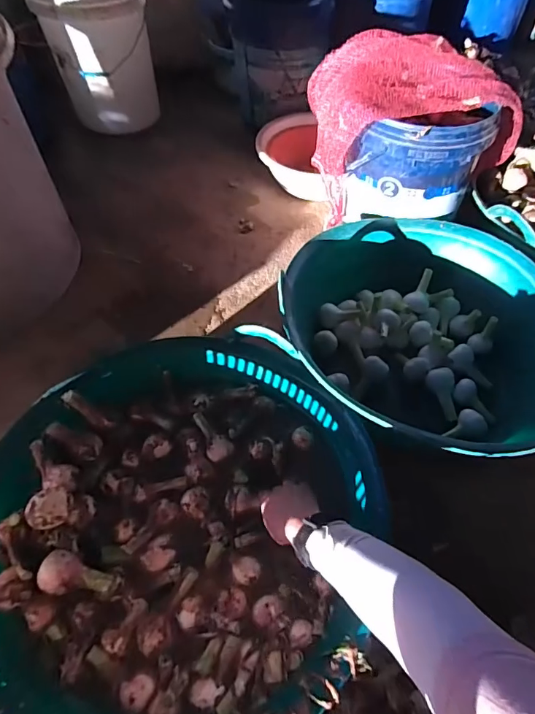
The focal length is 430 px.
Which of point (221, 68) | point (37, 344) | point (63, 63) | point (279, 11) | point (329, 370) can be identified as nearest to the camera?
point (329, 370)

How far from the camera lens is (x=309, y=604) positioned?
0.567m

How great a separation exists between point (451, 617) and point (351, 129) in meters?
0.791

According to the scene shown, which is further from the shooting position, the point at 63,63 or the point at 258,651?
the point at 63,63

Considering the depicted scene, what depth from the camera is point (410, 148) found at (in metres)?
0.777

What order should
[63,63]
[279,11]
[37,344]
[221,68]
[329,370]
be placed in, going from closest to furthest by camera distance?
[329,370] → [37,344] → [279,11] → [63,63] → [221,68]

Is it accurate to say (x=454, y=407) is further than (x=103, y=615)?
Yes

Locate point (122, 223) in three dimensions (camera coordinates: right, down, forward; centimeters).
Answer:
(-38.3, -36.5, 121.8)

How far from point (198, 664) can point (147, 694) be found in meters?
0.062

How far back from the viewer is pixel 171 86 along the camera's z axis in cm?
158.5

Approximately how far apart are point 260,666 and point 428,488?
369mm

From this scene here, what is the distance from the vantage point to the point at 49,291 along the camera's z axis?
100.4 centimetres

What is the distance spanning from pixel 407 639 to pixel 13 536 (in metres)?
0.509

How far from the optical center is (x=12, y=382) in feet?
3.178

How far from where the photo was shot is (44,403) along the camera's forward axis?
2.202ft

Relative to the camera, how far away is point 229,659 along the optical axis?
53.5 centimetres

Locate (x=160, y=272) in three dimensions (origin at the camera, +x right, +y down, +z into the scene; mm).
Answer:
(-253, -207, 1087)

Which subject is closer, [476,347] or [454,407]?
[454,407]

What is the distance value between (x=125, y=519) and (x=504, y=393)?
710mm

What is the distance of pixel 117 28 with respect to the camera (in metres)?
1.270

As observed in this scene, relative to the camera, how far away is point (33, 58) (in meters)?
1.452

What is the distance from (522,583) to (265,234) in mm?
935

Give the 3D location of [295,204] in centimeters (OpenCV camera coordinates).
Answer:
(8.5, -43.1, 122.1)
